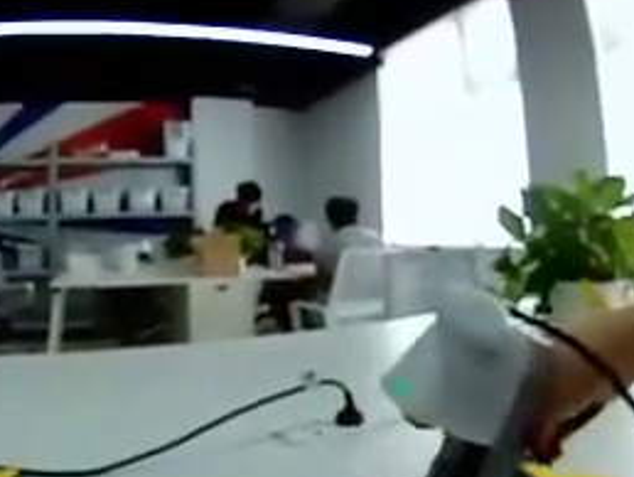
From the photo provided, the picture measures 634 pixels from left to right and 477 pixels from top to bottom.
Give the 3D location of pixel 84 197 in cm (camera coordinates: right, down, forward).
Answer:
(-226.7, -41.0, 466.6)

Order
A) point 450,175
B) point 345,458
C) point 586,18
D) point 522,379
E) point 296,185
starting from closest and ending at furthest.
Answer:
point 522,379 → point 345,458 → point 586,18 → point 450,175 → point 296,185

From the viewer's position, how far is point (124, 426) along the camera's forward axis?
22.95 inches

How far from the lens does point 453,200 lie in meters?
3.835

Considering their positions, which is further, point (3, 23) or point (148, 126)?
point (148, 126)

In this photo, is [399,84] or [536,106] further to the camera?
[399,84]

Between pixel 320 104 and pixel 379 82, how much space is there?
3.632ft

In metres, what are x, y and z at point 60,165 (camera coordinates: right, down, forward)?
(-2.527, -0.737, 4.604)

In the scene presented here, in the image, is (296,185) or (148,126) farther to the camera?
(296,185)

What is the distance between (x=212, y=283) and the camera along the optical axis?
2969 millimetres

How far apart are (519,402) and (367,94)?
4.808 m

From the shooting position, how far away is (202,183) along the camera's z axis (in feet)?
17.135

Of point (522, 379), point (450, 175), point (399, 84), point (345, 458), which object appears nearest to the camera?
point (522, 379)

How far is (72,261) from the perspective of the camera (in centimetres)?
296.3

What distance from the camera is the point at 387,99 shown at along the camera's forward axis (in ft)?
14.835

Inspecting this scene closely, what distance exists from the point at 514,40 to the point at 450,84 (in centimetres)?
79.5

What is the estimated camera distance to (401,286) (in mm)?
2731

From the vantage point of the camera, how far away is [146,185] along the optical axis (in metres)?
4.958

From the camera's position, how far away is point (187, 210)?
5126 mm

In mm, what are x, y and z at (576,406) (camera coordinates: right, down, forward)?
(141, 88, 240)

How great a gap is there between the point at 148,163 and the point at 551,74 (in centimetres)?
383.4

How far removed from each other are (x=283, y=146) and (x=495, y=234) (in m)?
3.022

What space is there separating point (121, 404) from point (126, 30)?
338.0 centimetres
